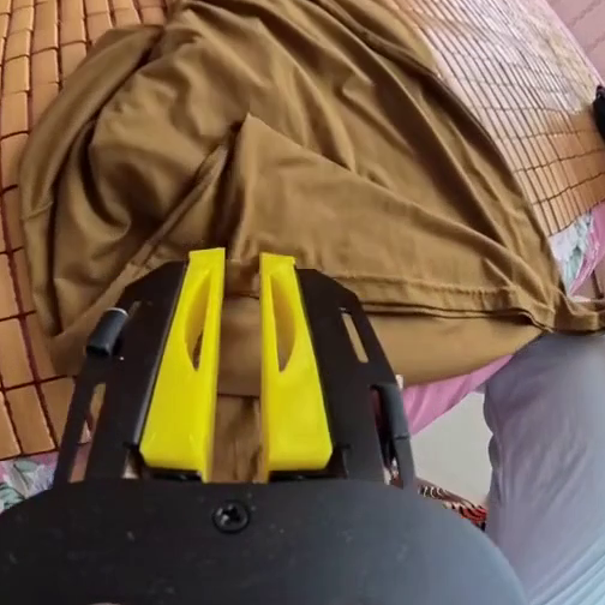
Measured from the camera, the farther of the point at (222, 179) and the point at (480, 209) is the point at (480, 209).
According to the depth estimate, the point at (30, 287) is 15.7 centimeters from the camera.
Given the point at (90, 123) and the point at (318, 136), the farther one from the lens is the point at (318, 136).
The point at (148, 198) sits 16.9 centimeters from the camera.
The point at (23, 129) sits 15.5 centimeters from the camera.
